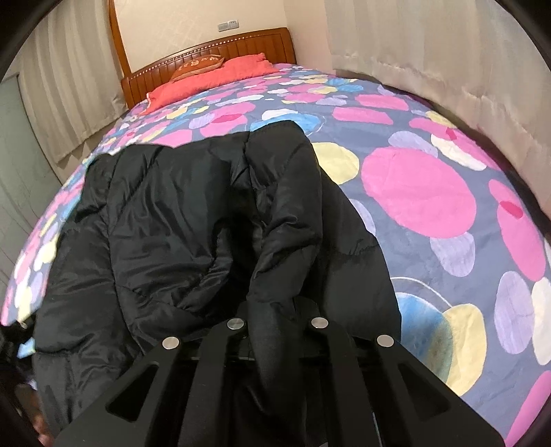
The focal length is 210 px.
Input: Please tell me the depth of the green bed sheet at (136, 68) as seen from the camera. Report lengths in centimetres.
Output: not in frame
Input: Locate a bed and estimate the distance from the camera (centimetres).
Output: (430, 193), 21 centimeters
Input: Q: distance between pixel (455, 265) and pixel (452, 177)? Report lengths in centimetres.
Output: 16
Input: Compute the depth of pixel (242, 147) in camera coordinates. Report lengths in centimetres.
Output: 16
